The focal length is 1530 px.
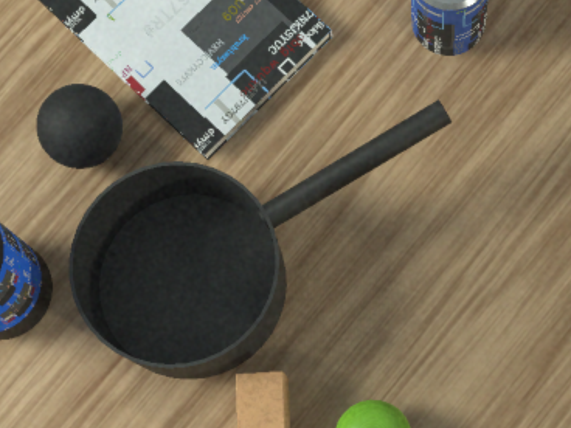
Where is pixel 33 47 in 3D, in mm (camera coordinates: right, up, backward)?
(-225, 149, -1395)

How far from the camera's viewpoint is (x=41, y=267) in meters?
1.312

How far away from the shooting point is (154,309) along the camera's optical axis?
1.326 m

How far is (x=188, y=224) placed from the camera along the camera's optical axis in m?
1.341

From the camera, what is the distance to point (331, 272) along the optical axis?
1.324 metres

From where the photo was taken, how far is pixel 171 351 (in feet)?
4.320

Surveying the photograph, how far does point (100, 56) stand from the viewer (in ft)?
4.549

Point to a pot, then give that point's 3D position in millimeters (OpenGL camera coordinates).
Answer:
(202, 256), at (-72, -37, -1333)

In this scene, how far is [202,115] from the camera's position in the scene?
134.7 centimetres

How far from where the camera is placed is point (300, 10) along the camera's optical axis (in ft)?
4.465

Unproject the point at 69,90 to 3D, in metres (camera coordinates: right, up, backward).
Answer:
(-0.182, 0.104, -1.314)
